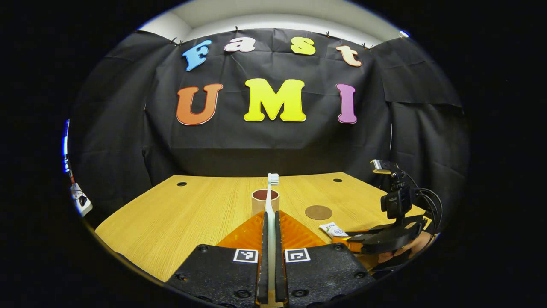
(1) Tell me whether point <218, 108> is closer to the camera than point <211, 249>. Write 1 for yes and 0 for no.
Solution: 0
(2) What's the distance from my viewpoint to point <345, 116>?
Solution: Approx. 27.5 in
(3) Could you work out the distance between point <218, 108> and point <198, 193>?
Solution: Approx. 19.8 in
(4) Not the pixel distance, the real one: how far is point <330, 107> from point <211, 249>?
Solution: Approx. 33.3 in
